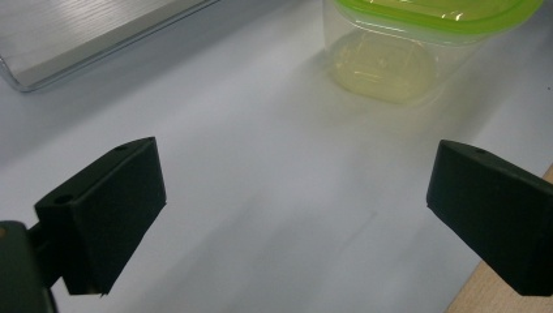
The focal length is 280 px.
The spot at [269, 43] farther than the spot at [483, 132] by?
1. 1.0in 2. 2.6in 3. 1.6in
3. 1.6in
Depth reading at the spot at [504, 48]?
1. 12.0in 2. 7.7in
2. 7.7in
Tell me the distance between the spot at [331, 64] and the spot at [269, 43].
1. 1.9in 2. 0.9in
1. 1.9in
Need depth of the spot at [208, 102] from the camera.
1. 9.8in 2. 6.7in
2. 6.7in
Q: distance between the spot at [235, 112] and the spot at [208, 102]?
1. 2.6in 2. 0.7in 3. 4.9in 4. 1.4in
2. 0.7in
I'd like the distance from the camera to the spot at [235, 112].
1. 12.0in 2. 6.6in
2. 6.6in
